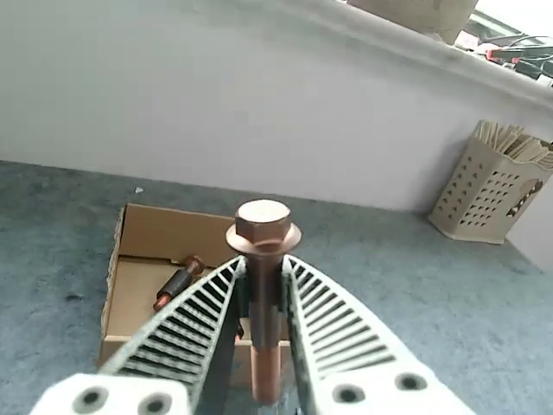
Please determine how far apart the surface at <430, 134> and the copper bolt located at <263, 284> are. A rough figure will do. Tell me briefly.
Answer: Close to 57 cm.
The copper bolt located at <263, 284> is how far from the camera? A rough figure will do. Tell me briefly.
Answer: Close to 12 cm.
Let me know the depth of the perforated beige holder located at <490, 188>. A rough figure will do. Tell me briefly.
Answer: About 62 cm from the camera.
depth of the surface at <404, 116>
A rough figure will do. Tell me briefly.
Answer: 58 cm, roughly.
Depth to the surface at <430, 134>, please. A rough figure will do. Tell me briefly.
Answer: The depth is 61 cm.
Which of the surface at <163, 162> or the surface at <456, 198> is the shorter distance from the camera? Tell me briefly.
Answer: Going with the surface at <163, 162>.
